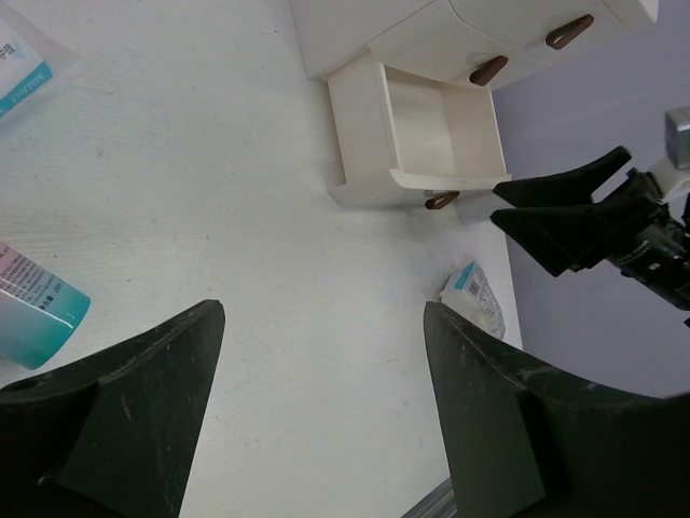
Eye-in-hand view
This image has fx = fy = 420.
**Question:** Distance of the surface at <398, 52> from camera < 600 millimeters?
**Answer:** Yes.

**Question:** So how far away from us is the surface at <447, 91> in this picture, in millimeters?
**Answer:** 577

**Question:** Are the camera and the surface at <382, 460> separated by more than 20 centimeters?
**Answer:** Yes.

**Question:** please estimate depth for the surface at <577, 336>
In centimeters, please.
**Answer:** 69.2

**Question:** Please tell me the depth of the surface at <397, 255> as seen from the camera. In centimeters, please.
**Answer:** 48.0

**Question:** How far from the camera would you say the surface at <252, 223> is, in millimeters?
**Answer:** 345

